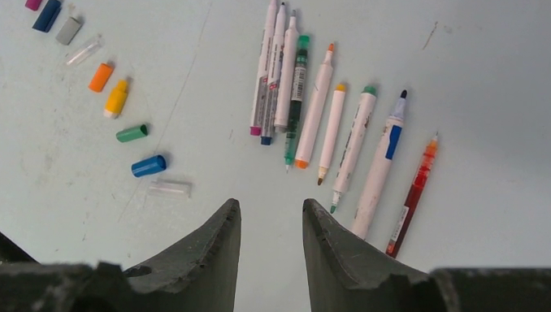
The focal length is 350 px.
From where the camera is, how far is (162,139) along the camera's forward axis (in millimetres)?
352

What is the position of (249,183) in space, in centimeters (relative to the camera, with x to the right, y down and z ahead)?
(-2.5, 2.6, 32.7)

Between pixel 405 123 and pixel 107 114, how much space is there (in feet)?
0.95

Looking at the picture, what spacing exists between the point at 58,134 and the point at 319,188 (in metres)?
0.30

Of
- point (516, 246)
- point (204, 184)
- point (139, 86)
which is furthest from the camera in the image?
point (139, 86)

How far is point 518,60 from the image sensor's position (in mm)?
278

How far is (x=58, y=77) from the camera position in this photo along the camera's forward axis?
15.29 inches

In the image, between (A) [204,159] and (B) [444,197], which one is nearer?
(B) [444,197]

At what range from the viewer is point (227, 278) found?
0.390ft

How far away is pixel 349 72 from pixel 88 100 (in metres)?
0.28

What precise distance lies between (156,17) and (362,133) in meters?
0.24

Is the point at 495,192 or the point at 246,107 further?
the point at 246,107

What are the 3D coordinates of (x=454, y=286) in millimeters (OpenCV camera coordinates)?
(17, 12, 33)

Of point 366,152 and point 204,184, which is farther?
point 204,184

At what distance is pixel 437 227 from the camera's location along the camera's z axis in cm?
28.6

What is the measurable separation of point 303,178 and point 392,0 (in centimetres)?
17.2

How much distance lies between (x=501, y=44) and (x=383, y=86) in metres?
0.10

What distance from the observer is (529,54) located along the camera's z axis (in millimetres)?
277

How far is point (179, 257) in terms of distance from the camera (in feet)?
0.28

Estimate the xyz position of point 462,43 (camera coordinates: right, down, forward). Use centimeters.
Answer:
(15.4, -9.2, 28.9)

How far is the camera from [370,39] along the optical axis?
0.31 m

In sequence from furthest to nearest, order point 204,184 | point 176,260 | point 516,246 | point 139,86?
point 139,86
point 204,184
point 516,246
point 176,260

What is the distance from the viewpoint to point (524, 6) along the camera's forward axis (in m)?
0.28
